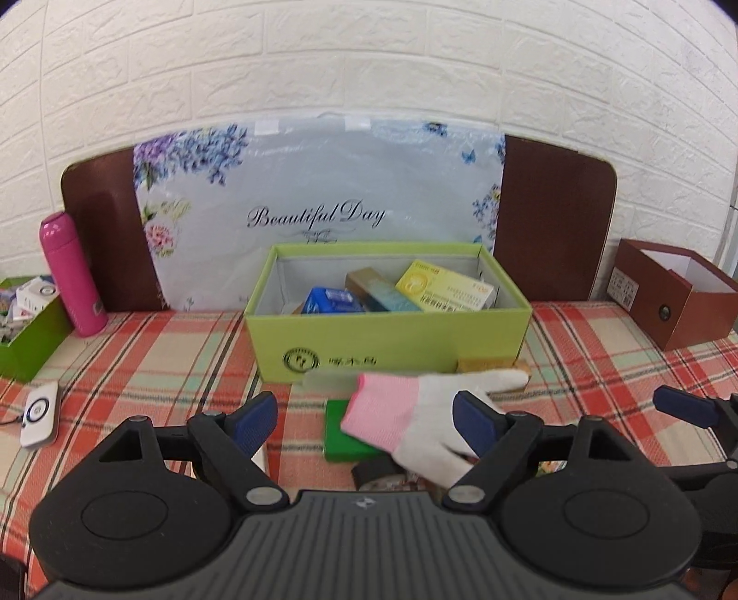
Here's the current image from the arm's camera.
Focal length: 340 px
Give me the range from the camera to the spot at (285, 360). Report lengths in centimetres. Round it. Write numbers in words.
thirty-three centimetres
Quick one: depth of the spot at (154, 464)? Report lengths in centimetres. Round it. Write numbers in words.
seven centimetres
Is distance camera to the spot at (596, 148) smaller than 20 centimetres? True or false?
false
Now find how far the spot at (555, 259) is from the spot at (154, 464). Report lengths in centimetres. Round it. Write numbers in words.
fifty-four centimetres
If you stretched a string from the spot at (596, 148) straight to the spot at (434, 292), how long would it be? Report lengths in centimetres. Round it. Write numbers in words.
thirty-five centimetres
